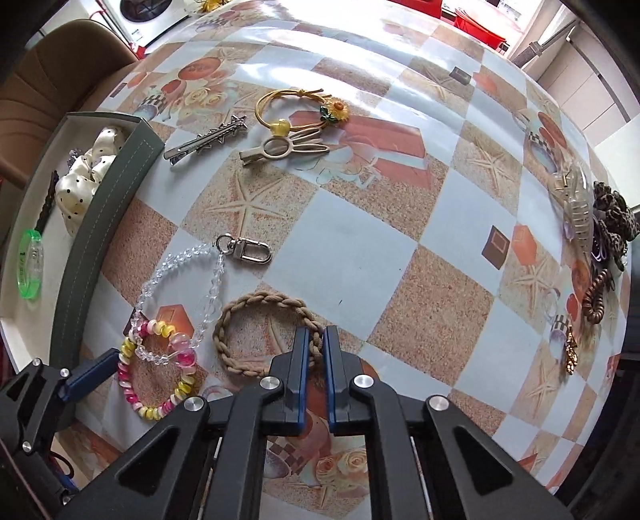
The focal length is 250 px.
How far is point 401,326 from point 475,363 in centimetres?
6.0

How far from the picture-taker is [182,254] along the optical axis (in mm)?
137

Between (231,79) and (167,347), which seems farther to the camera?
(231,79)

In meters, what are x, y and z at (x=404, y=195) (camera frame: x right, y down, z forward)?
(0.055, -0.047, 0.137)

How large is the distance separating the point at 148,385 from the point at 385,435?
15.4 centimetres

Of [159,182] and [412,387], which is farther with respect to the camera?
[159,182]

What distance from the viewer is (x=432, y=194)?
13.7 cm

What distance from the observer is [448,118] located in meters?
0.145

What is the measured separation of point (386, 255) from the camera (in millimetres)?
133

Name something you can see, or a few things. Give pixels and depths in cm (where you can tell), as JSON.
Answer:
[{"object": "leopard scrunchie", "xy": [613, 220]}, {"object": "braided tan hair tie", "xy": [248, 307]}, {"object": "brown coil tie", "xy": [595, 300]}, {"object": "beige rabbit clip", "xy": [279, 150], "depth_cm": 14.1}, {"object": "silver star clip", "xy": [208, 137], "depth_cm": 14.1}, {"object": "sunflower", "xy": [296, 108], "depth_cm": 14.8}]

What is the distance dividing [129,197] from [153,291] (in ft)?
0.252

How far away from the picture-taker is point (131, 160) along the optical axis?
0.408 feet

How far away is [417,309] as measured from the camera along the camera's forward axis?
5.07 inches

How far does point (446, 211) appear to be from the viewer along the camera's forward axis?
0.136 m

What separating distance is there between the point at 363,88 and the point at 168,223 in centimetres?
17.5

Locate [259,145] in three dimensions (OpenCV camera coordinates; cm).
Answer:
(-3.6, -8.5, 14.5)

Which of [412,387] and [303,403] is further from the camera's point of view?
[412,387]

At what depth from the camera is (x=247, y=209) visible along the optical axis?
13.9cm
